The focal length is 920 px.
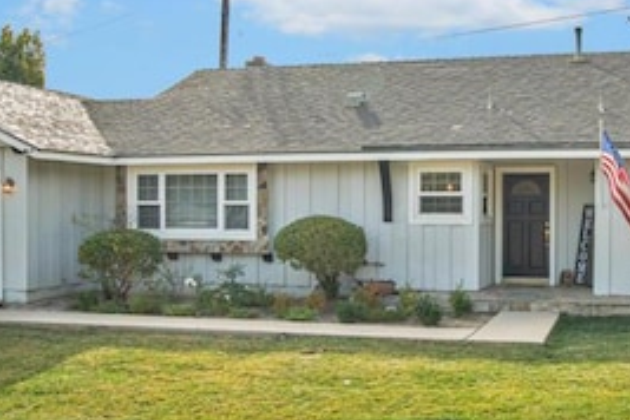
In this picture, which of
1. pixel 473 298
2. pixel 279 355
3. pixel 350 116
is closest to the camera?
pixel 279 355

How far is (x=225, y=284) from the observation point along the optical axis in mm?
15756

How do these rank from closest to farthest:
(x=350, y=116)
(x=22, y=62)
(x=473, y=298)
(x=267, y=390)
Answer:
(x=267, y=390), (x=473, y=298), (x=350, y=116), (x=22, y=62)

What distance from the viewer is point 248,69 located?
825 inches

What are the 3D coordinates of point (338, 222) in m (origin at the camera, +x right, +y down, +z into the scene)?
(0.41, 0.21, 15.18)

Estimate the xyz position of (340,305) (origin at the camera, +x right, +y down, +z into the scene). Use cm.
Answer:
(41, 143, 1387)

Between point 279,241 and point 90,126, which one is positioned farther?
point 90,126

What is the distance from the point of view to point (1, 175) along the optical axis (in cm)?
1600

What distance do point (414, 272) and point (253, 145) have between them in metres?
3.64

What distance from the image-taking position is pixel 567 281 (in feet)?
50.9

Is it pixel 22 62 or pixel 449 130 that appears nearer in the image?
pixel 449 130

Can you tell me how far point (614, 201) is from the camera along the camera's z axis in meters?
12.9

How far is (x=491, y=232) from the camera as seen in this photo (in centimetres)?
1581

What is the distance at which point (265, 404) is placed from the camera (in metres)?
8.36

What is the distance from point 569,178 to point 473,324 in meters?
4.11

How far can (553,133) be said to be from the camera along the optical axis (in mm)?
14704

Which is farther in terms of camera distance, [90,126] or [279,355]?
[90,126]

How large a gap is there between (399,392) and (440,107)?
29.9 feet

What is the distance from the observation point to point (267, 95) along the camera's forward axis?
1903 cm

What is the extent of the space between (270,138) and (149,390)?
8.02 metres

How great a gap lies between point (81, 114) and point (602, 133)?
10.7m

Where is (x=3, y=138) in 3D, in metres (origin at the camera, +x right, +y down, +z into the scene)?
(-4.82, -1.13, 15.48)

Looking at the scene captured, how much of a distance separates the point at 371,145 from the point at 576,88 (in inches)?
165
